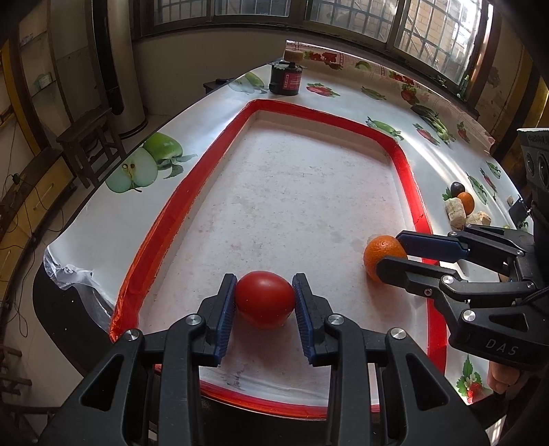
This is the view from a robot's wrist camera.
For the red tomato, the width is 3 cm.
Between the cork lid and the orange, the one that comes first in depth is the orange.
The distance between the lens and the red tomato is 10 cm.
